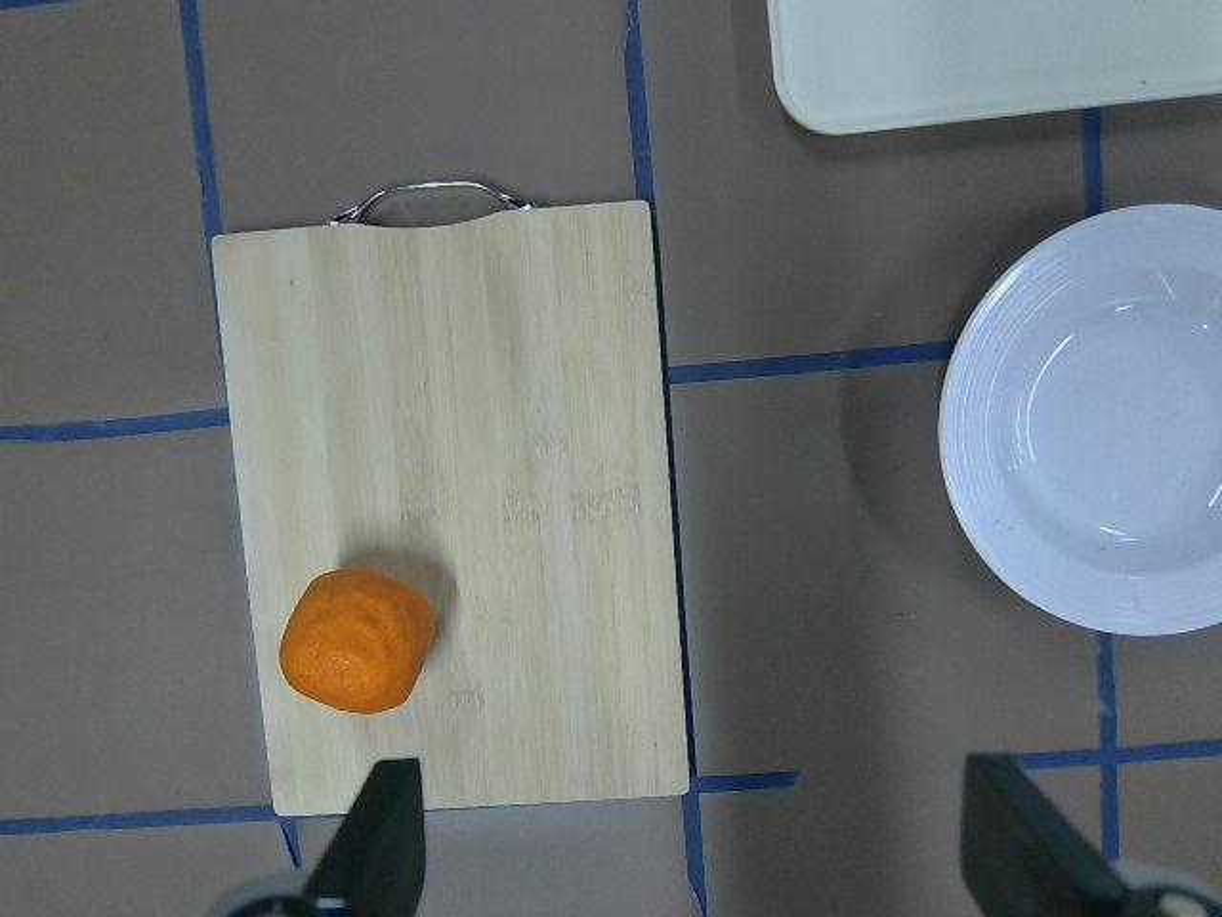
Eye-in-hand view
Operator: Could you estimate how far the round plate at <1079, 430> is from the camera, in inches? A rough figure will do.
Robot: 19 inches
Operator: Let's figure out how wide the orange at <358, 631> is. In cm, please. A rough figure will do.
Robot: 7 centimeters
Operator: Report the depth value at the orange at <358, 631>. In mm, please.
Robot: 432 millimeters
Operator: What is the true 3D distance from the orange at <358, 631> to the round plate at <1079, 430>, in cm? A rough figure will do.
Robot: 40 centimeters
